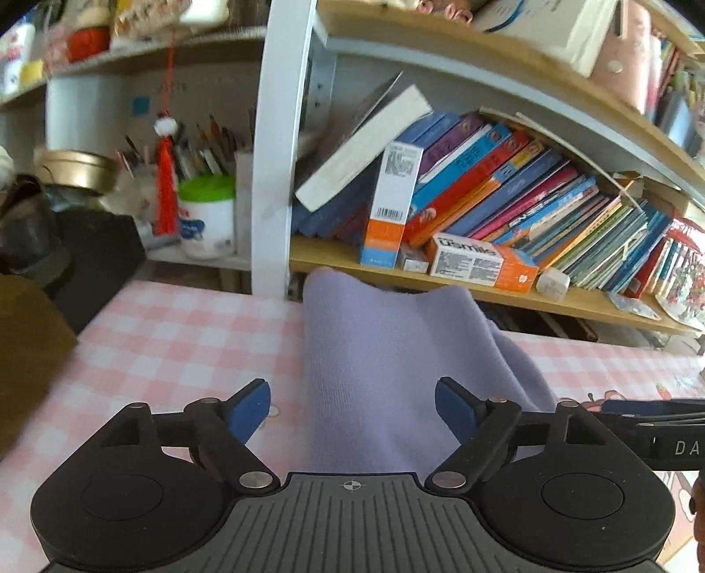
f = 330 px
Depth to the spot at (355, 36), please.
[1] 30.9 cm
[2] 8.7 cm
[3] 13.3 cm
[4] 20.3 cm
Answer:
[1]
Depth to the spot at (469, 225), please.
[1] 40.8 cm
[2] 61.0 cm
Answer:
[1]
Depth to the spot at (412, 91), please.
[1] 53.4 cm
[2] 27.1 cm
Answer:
[2]
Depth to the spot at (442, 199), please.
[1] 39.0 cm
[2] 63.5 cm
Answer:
[1]
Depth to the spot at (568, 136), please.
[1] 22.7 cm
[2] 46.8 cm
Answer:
[2]
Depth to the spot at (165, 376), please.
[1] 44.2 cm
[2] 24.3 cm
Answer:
[2]
